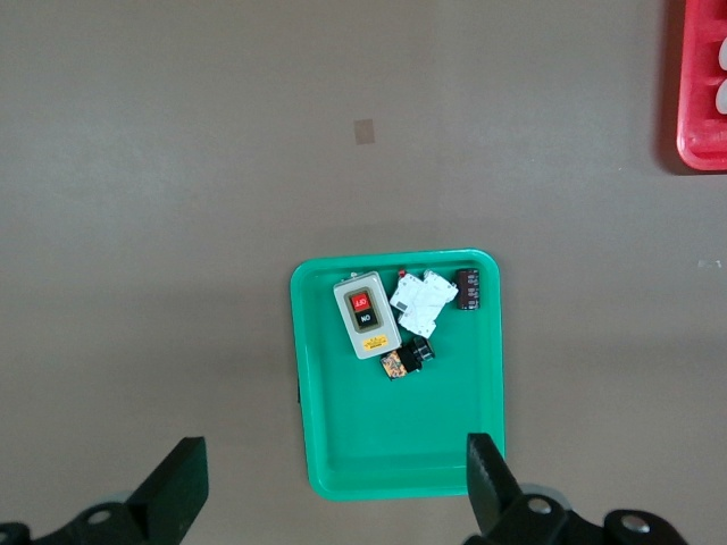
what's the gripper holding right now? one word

nothing

Depth reading at the point at x=440, y=425 in centimeters? Reply in plain English.

Roughly 60 cm from the viewpoint.

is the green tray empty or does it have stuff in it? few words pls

has several items in it

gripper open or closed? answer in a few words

open, fingers wide apart

Give the depth of the switch box seen at x=364, y=318 relative to the camera. I need it in centimeters. Reply in plain English.

Roughly 54 cm from the viewpoint.

I'd like the distance from the camera to the green tray seen at x=342, y=454. I need it in centimeters. Reply in plain English.

The depth is 62 cm.

